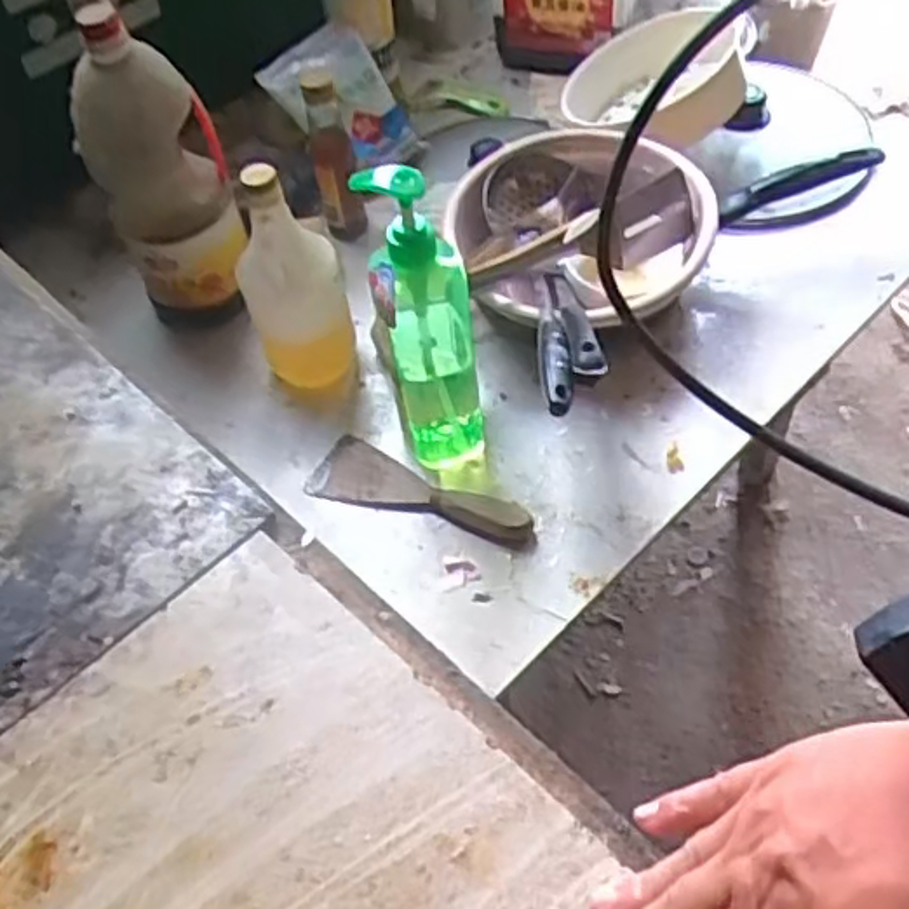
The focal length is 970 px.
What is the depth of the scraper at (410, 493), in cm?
79.7
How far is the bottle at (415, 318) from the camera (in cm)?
74.9
